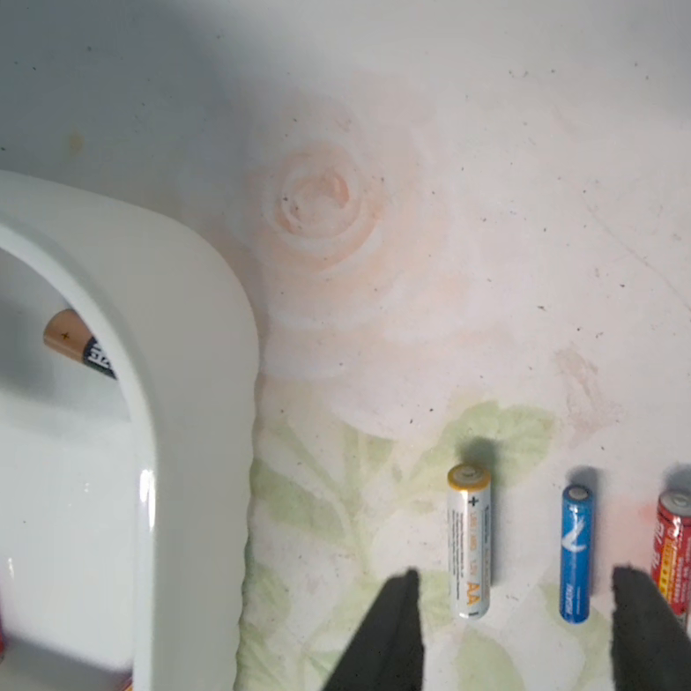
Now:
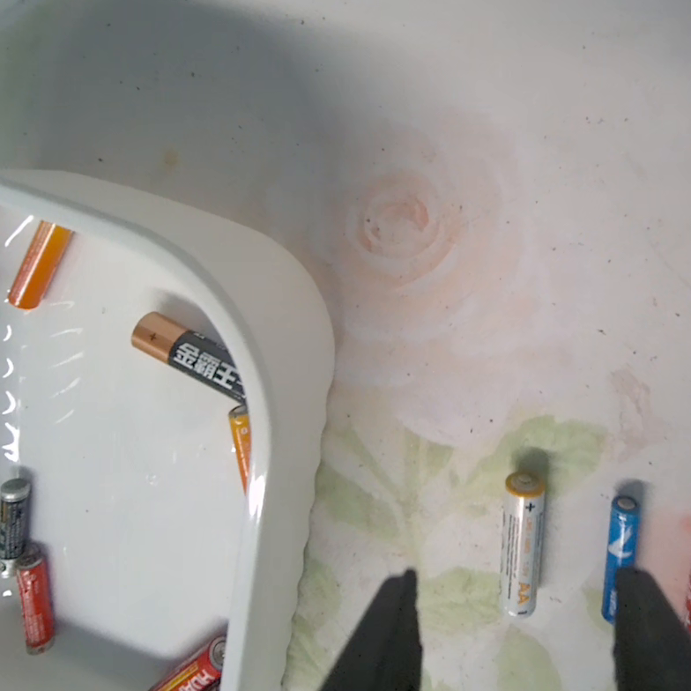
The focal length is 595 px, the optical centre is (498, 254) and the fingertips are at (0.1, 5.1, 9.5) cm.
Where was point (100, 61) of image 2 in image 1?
out of view
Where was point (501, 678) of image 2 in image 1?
[462, 681]
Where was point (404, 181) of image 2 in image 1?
[320, 153]
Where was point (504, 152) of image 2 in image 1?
[424, 115]
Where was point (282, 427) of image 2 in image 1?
[180, 427]
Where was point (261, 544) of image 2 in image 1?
[161, 552]
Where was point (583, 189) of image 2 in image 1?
[512, 151]
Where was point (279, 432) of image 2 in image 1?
[174, 432]
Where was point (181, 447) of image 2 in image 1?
[108, 451]
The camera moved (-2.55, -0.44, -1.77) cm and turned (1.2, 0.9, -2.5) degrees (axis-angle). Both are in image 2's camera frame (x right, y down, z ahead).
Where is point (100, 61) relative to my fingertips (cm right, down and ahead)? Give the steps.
In image 1: out of view, so can't triangulate
Estimated depth ~ 21.9 cm
Right of the camera ~ -14.7 cm
Down from the camera ~ -6.7 cm
From the fingertips = (right, down, depth) - fingertips = (-14.7, -6.7, 21.9) - (0.1, 5.1, 9.5) = (-14.8, -11.8, 12.4) cm
Is that point where the fingertips would close? no
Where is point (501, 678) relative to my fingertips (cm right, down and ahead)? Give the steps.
In image 1: (462, 681)
Lens distortion: small
With the camera's turn undone = (462, 681) rotated by (-1.2, -0.9, 2.5) degrees = (433, 699)
Shift in x = 433 - 501 = -68 px
Pixels from centre = 433 - 498 = -65 px
Depth = (focal length * move right - pixels from centre * move ahead) / shift = (595 * (-2.55) - (-65) * (-1.77)) / (-68) = (-1517.25 - 115.05) / (-68) = -1632.3 / (-68) = 24.0 cm
Right of the camera ~ 0.1 cm
Down from the camera ~ 15.9 cm
From the fingertips = (right, down, depth) - fingertips = (0.1, 15.9, 24.0) - (0.1, 5.1, 9.5) = (0.0, 10.8, 14.5) cm
Is that point where the fingertips would close? no
